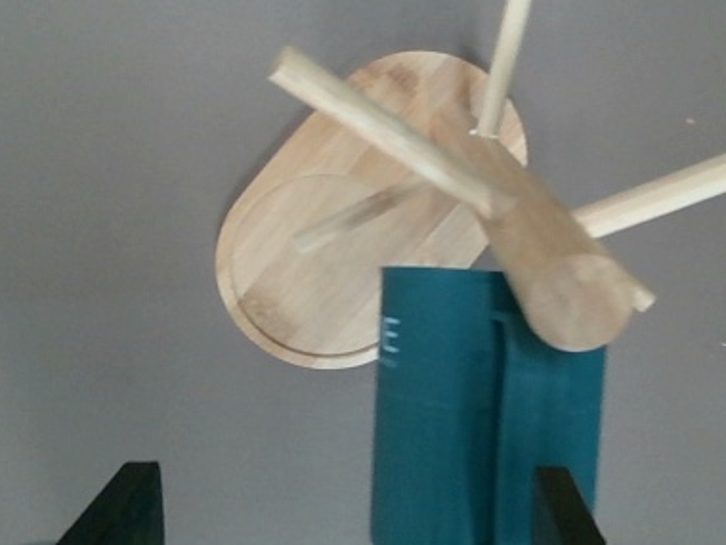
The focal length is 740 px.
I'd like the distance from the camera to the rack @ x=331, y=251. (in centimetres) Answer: 46 centimetres
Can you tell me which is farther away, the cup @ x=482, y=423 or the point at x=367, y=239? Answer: the point at x=367, y=239
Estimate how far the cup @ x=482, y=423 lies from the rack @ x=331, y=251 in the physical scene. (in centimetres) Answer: 25 centimetres
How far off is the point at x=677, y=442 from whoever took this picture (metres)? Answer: 0.51 metres
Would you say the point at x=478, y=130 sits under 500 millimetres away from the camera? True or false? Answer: true
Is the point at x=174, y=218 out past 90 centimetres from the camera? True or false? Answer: false
